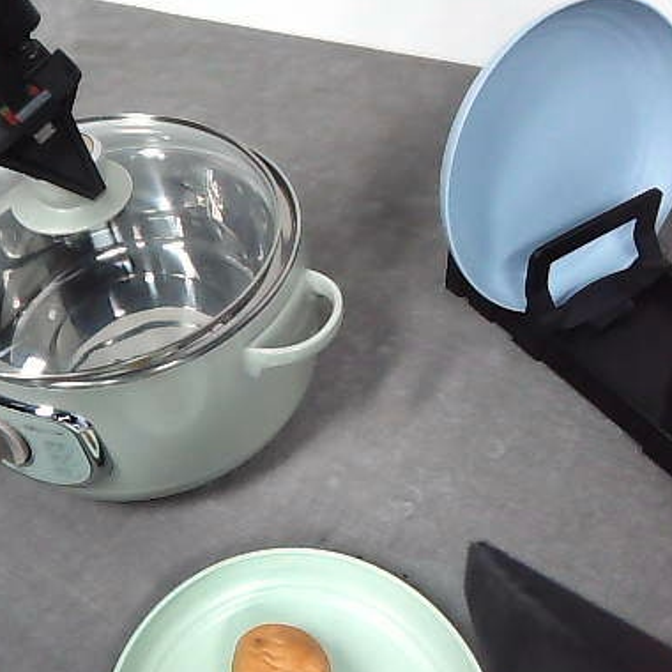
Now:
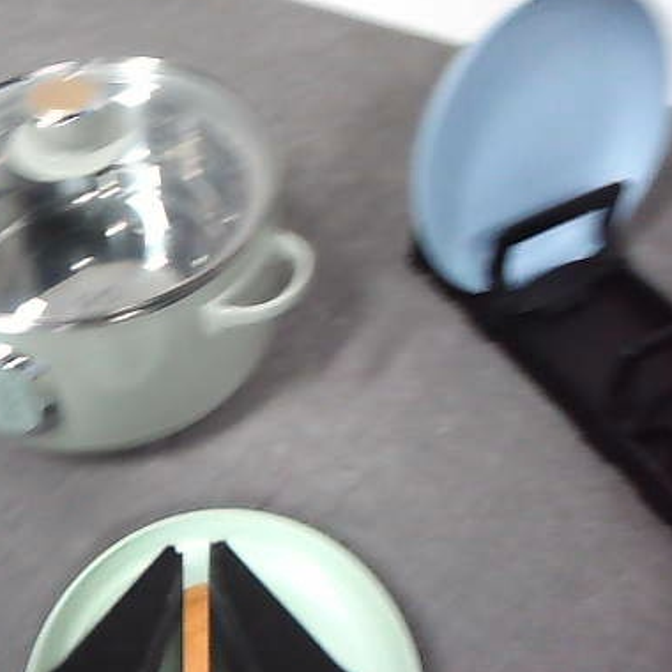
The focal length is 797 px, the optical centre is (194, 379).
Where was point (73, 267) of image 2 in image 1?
[113, 321]
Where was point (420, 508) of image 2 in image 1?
[480, 534]
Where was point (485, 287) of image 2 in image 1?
[526, 305]
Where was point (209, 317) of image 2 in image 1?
[250, 359]
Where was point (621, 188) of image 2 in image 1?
[653, 196]
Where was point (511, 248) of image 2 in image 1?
[549, 265]
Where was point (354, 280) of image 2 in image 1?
[392, 308]
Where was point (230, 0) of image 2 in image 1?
[247, 46]
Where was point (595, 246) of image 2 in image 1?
[632, 257]
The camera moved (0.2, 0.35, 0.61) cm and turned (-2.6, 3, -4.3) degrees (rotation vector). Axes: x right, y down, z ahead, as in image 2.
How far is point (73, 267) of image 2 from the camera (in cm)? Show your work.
Same point in image 1: (113, 321)
Lens distortion: small
Corrected for the turn = (113, 321) rotated by (2.6, -3, 4.3) degrees = (76, 276)
Disparity in y = 276 - 267 = 9 px, too small to triangulate
Depth ≈ 59.5 cm
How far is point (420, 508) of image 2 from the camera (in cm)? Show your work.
Same point in image 1: (480, 534)
Lens distortion: small
Corrected for the turn = (480, 534) rotated by (2.6, -3, 4.3) degrees = (421, 513)
Disparity in y = 513 - 508 = 5 px, too small to triangulate
Depth ≈ 48.4 cm
